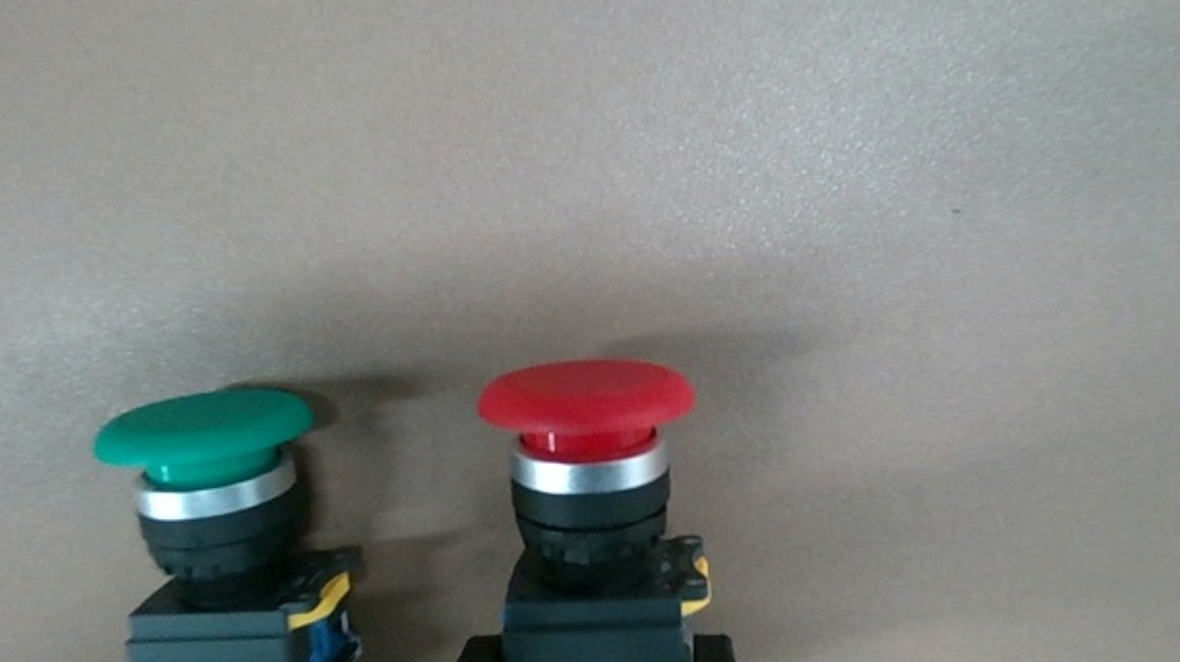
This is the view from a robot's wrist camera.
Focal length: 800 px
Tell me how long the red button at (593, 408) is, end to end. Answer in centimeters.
approx. 3.8 cm
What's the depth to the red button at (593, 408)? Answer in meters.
approx. 0.138 m
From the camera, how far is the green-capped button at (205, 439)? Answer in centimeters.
approx. 15.0 cm
